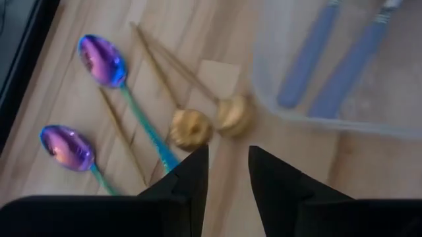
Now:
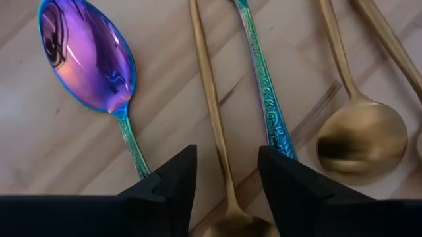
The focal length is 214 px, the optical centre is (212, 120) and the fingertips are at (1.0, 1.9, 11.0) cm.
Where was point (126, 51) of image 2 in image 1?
[81, 137]
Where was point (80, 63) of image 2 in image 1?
[63, 152]
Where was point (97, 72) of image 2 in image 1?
[72, 153]
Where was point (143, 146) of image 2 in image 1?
[107, 178]
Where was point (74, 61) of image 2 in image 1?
[60, 152]
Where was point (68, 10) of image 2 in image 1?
[50, 133]
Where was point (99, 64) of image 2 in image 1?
[72, 149]
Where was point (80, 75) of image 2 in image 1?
[65, 157]
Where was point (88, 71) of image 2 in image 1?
[67, 154]
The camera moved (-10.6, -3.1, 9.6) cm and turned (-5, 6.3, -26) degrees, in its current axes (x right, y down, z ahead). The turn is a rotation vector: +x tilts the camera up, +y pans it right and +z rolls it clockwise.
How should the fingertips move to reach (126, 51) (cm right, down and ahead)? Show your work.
In image 1: (81, 137)
Lens distortion: small
Without the rotation = (81, 137) rotated by (5, -6.3, 26) degrees = (56, 50)
Shift in x = 56 − 126 = -70 px
Pixels from centre = 56 − 212 = -156 px
Depth = (focal length × move right − pixels from centre × move ahead) / shift = (214 × (-10.6) − (-156) × 9.6) / (-70) = (-2268.4 − (-1497.6)) / (-70) = -770.8 / (-70) = 11.0 cm
Right of the camera = (x − centre x) × depth / focal length = (126 − 212) × 11.0 / 214 = -4.4 cm
Down from the camera = (y − centre y) × depth / focal length = (51 − 120) × 11.0 / 214 = -3.5 cm
Offset = (right, down, depth) − fingertips = (-4.4, -3.5, 11.0) − (1.0, 1.9, 11.0) = (-5.4, -5.4, 0.0) cm
Between the fingers? no
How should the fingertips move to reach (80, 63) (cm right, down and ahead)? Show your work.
In image 1: (63, 152)
Lens distortion: small
Without the rotation = (63, 152) rotated by (5, -6.3, 26) degrees = (30, 55)
Shift in x = 30 − 80 = -50 px
Pixels from centre = 30 − 212 = -182 px
Depth = (focal length × move right − pixels from centre × move ahead) / shift = (214 × (-10.6) − (-182) × 9.6) / (-50) = (-2268.4 − (-1747.2)) / (-50) = -521.2 / (-50) = 10.4 cm
Right of the camera = (x − centre x) × depth / focal length = (80 − 212) × 10.4 / 214 = -6.4 cm
Down from the camera = (y − centre y) × depth / focal length = (63 − 120) × 10.4 / 214 = -2.8 cm
Offset = (right, down, depth) − fingertips = (-6.4, -2.8, 10.4) − (1.0, 1.9, 11.0) = (-7.4, -4.7, -0.6) cm
Between the fingers? no
